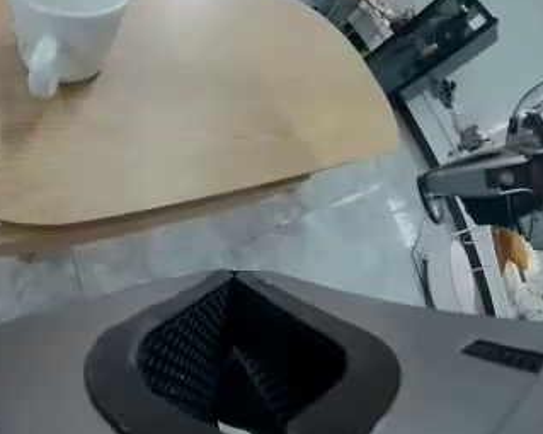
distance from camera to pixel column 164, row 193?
9.0 inches.
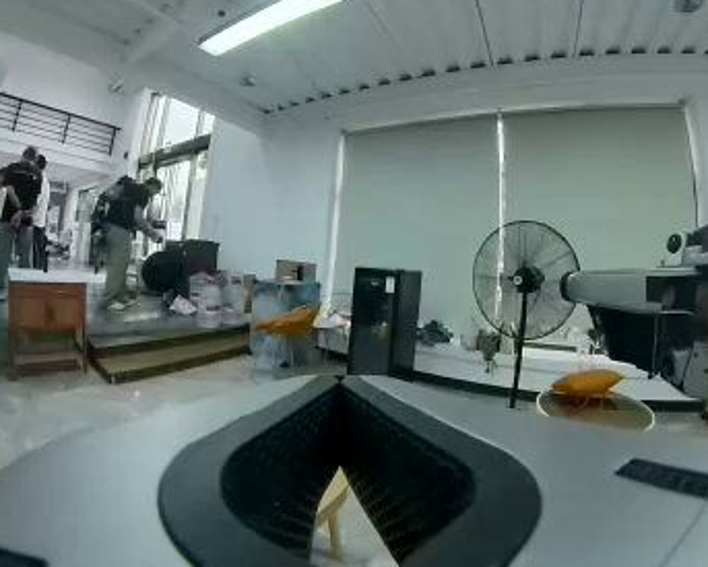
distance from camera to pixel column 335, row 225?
137.2 inches.
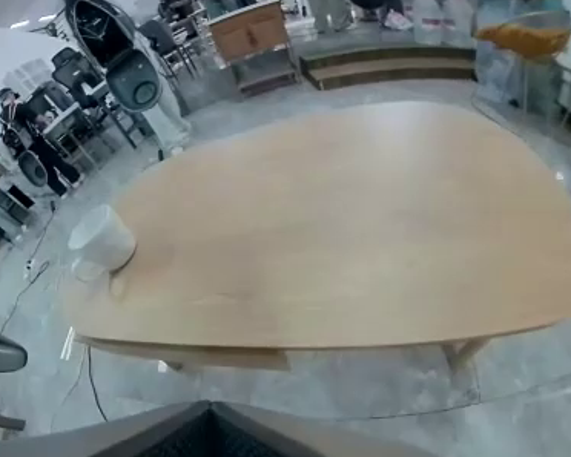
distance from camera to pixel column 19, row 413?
16.8 inches.
